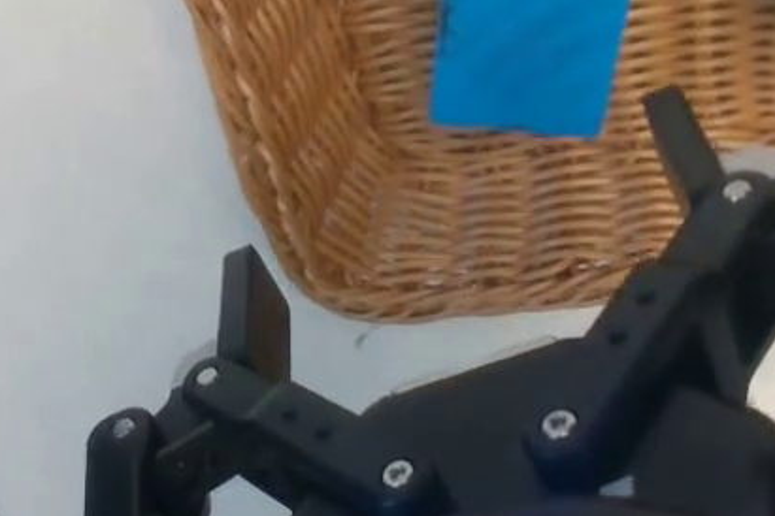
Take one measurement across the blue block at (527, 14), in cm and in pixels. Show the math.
Real size ~ 4.9 cm
Opposite edges: (439, 7), (625, 22)
Size in pixels = sqrt((625 - 439)**2 + (22 - 7)**2) = 187 px
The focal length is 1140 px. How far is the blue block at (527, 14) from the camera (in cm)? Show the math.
Distance from the camera = focal length * real size / size in pixels = 1140 * 4.9 / 187 = 29.9 cm
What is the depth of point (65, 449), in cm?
55.5
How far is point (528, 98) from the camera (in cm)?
32.0
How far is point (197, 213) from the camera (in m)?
0.453
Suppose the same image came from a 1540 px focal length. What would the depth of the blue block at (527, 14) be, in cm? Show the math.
Distance from the camera = focal length * real size / size in pixels = 1540 * 4.9 / 187 = 40.4 cm
